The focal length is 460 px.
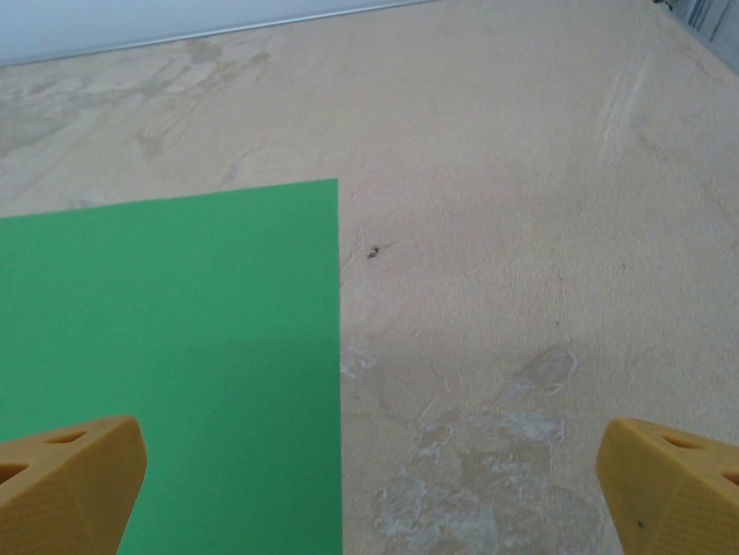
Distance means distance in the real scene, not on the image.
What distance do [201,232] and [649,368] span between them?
0.203 meters

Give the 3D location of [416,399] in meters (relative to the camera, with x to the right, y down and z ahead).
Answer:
(0.018, 0.045, 0.164)

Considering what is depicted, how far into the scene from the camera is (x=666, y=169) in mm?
221

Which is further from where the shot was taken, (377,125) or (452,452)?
(377,125)

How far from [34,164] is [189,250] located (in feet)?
0.474

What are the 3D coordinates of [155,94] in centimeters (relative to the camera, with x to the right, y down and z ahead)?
(-14.8, -12.6, 31.6)

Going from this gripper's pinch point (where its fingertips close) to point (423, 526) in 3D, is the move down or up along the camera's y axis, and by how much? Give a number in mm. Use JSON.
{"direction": "down", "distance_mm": 43}

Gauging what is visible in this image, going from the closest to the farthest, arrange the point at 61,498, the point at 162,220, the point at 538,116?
the point at 61,498 → the point at 162,220 → the point at 538,116

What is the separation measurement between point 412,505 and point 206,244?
0.150 meters

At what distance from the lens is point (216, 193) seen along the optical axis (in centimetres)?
24.4

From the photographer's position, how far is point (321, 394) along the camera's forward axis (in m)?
0.168

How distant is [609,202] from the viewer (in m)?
0.211

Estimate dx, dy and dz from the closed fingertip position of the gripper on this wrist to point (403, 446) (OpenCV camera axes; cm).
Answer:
(1.2, 2.4, 6.0)

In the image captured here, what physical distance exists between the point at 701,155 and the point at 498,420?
177 millimetres

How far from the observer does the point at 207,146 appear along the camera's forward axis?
0.892ft

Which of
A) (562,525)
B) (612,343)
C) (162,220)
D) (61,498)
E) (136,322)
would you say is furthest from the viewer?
(162,220)

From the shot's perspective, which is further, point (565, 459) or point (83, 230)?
point (83, 230)

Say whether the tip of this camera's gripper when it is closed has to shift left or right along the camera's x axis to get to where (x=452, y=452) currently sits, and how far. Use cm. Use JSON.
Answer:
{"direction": "right", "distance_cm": 2.8}

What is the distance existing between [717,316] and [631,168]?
87 millimetres

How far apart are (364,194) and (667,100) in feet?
0.596

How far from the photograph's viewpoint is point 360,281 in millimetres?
198

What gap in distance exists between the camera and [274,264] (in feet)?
0.686

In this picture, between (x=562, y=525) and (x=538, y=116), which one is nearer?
(x=562, y=525)

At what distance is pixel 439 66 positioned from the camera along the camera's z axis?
0.980ft

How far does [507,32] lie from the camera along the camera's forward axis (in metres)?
0.317

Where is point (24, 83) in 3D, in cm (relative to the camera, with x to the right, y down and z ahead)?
(-26.2, -14.6, 34.6)

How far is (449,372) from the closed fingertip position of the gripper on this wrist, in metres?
0.081
